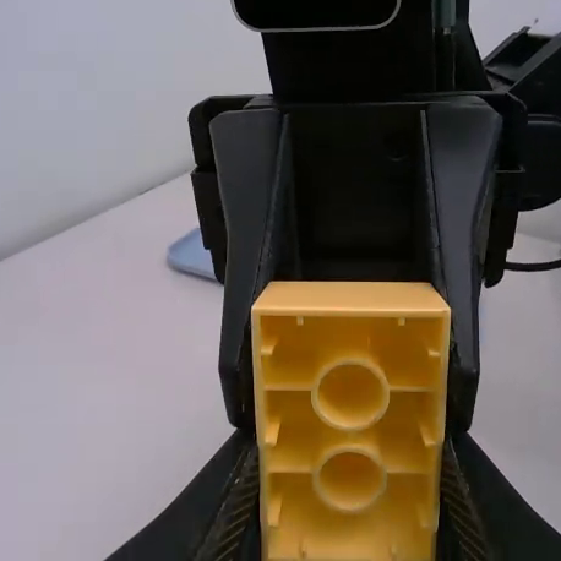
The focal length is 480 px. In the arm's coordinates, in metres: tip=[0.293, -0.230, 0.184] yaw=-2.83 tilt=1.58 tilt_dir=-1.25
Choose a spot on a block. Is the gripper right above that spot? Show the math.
Block: at (352, 429)
Where the gripper would land: (344, 445)
Error right in the picture: about -0.001 m
Error up in the picture: about -0.011 m (measured parallel to the ground, though from here the point appears above the landing spot)
Picture right, in the arm's axes = (cos(yaw), sin(yaw)) = (cos(-2.83), sin(-2.83)) = (-0.952, -0.307)
Picture up, in the arm's axes = (-sin(yaw), cos(yaw)) = (0.307, -0.952)
Move = error right * picture right + error up * picture up = -0.001 * (-0.952, -0.307) + (-0.011) * (0.307, -0.952) = (-0.002, 0.011) m
Target = tip + move = (0.293, -0.230) + (-0.002, 0.011) = (0.291, -0.219) m
Length of the move = sqrt((-0.002)^2 + 0.011^2) = 0.011 m
Lined up (within 0.02 m)? 0.011 < 0.02, so yes
